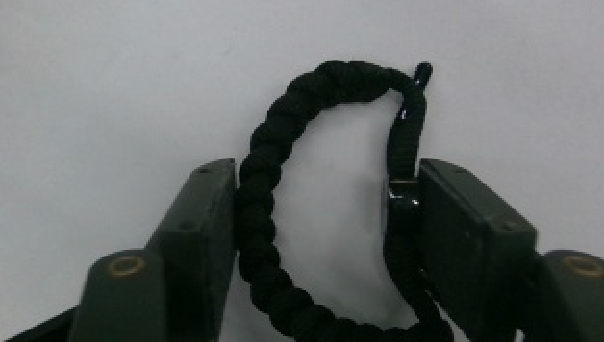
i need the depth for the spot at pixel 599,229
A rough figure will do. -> approximately 11 cm
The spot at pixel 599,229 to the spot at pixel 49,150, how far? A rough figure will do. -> approximately 15 cm
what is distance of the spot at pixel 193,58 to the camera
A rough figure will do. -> approximately 12 cm
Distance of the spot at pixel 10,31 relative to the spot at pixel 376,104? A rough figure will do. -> approximately 10 cm
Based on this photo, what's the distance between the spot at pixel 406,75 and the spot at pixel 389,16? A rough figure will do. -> approximately 2 cm
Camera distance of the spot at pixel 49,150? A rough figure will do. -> approximately 11 cm
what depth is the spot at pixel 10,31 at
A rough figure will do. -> approximately 12 cm
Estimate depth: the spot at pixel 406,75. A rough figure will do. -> approximately 11 cm
